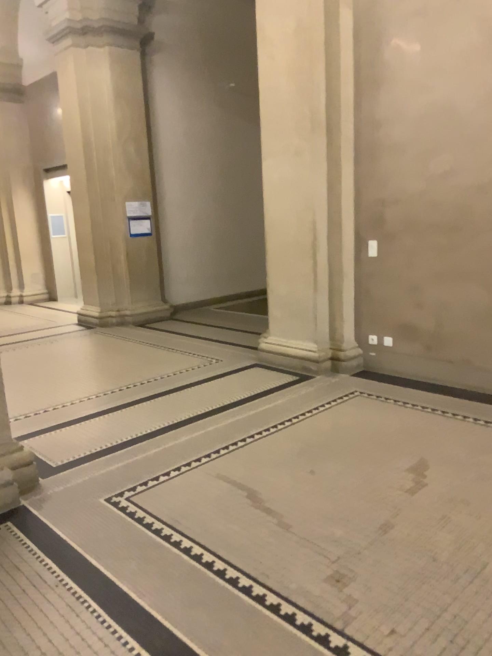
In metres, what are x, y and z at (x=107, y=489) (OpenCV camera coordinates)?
(-0.78, 0.96, 3.07)

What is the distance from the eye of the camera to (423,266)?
4.64 metres

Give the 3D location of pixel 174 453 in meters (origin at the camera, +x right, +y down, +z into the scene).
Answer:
(-0.46, 0.86, 3.49)

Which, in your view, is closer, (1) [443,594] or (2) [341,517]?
(1) [443,594]

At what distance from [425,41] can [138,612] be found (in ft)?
14.5

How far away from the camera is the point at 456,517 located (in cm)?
264

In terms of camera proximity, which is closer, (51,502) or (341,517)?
(341,517)

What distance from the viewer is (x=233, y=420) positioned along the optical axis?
4.02 meters

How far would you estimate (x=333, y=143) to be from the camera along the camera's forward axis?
4.85 metres

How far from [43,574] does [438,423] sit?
2700mm

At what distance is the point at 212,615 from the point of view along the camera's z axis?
206cm

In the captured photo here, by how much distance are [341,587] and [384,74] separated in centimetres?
406

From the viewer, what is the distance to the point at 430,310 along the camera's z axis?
466 cm

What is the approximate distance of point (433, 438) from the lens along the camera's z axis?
3.54 metres

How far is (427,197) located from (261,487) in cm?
284

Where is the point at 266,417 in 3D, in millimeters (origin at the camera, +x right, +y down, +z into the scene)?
(162, 726, 4043)

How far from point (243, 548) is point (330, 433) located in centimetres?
140

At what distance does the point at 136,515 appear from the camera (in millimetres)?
2785

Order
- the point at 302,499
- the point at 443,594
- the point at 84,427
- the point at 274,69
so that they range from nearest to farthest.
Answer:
the point at 443,594
the point at 302,499
the point at 84,427
the point at 274,69

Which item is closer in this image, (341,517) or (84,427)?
(341,517)

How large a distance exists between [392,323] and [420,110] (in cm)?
183

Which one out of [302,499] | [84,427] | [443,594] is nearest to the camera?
[443,594]

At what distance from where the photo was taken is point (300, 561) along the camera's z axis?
236 cm
